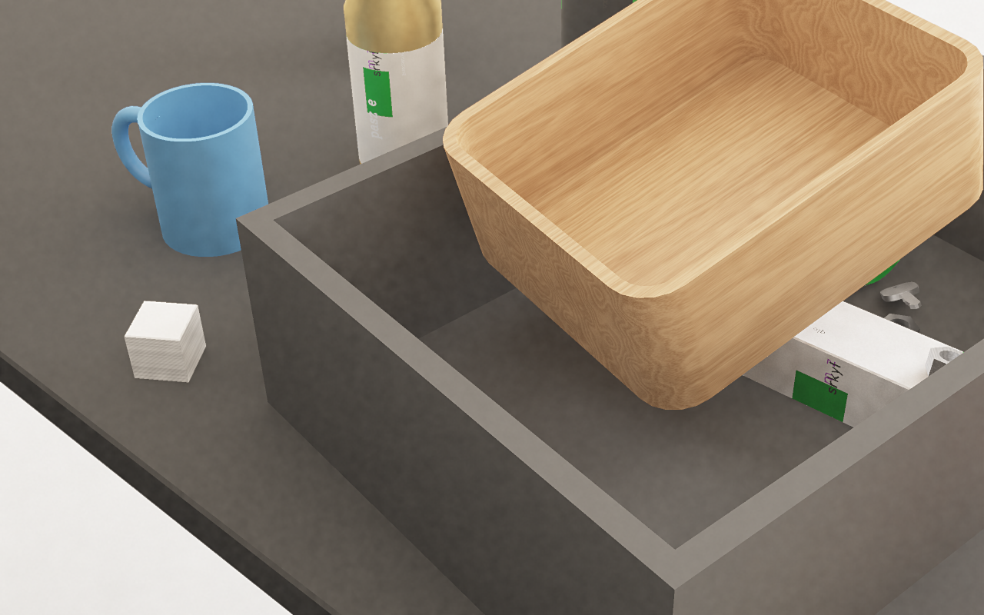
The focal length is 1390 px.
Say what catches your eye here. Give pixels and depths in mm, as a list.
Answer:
- bin (708, 161): 733 mm
- mug (197, 167): 811 mm

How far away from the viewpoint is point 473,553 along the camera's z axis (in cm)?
61.2

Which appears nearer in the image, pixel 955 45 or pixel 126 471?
pixel 955 45

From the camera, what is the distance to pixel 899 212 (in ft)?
2.091

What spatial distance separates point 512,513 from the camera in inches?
22.17

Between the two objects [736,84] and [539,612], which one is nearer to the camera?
[539,612]

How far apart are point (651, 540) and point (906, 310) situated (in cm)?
34.4

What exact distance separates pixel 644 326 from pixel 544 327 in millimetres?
196

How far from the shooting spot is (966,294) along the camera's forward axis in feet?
2.613

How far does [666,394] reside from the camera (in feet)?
2.046

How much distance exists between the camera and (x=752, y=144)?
73.3cm

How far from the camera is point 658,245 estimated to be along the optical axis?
700 mm

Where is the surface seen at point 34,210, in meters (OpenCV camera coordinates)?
(-0.295, -0.063, 0.897)

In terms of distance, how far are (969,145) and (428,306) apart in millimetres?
296

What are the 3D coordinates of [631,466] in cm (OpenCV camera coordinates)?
(7.0, 8.0, 69.6)

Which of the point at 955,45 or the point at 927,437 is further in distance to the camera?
the point at 955,45

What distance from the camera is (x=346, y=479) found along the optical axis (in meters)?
0.699

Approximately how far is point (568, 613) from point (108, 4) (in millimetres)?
759
